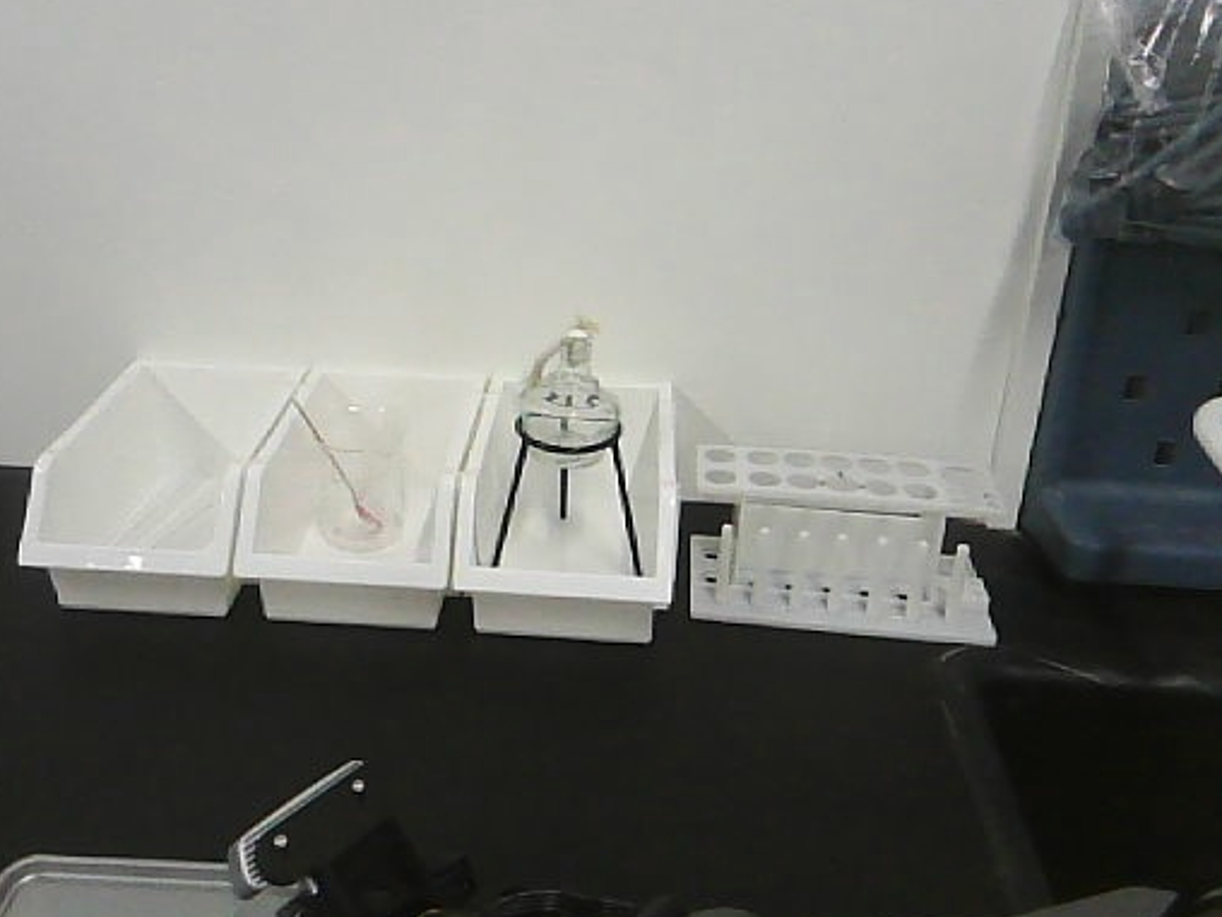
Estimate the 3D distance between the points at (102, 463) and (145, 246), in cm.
18.9
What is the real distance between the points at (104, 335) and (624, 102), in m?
0.496
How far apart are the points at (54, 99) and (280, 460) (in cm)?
36.0
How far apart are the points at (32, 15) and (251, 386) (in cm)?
34.1
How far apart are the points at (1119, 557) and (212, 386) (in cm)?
74.4
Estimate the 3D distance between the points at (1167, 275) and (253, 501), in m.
0.702
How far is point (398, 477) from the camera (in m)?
1.013
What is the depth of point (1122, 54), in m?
0.794
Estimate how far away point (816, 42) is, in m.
0.879
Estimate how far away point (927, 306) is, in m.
0.948
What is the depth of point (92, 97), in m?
0.961
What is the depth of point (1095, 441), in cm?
95.1
